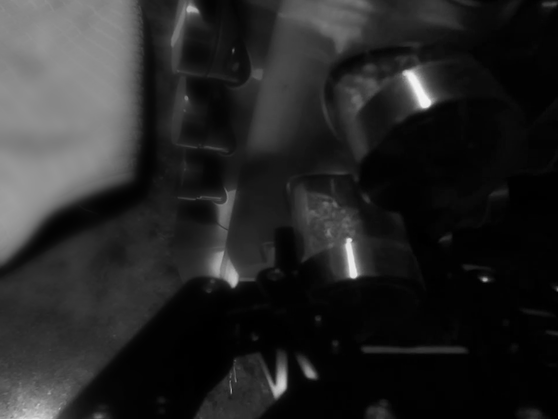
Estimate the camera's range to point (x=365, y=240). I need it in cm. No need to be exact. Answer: The depth is 14 centimetres.
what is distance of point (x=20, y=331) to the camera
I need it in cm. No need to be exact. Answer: Depth: 29 centimetres.
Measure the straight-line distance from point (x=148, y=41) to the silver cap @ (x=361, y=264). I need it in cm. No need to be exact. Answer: Around 42 centimetres, point to point.
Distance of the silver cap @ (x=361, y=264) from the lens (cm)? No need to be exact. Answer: It's roughly 13 centimetres from the lens.
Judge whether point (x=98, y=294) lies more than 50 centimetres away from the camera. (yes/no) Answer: No
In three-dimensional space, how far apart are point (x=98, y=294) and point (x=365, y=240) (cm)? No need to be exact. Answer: Around 25 centimetres, point to point.
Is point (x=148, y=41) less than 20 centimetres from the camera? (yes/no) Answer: No
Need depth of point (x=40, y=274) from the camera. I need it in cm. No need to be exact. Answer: 31 centimetres from the camera.
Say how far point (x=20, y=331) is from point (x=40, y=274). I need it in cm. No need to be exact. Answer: Best guess: 4 centimetres.
